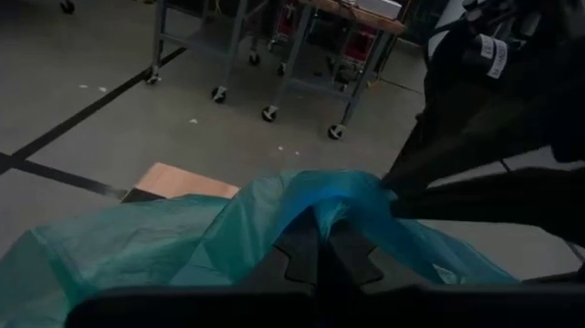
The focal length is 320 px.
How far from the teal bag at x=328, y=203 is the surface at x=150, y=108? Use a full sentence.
The surface at x=150, y=108 and the teal bag at x=328, y=203 are 7.8 feet apart.
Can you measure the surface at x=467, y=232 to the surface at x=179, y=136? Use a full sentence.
The surface at x=179, y=136 lies at a distance from the surface at x=467, y=232 of about 6.8 feet.
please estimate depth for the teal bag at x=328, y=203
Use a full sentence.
Relative to the camera, the teal bag at x=328, y=203 sits at a depth of 0.3 feet.
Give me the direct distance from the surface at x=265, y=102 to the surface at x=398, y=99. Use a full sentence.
Measured point to point, the surface at x=265, y=102 and the surface at x=398, y=99 are 6.3 feet apart.
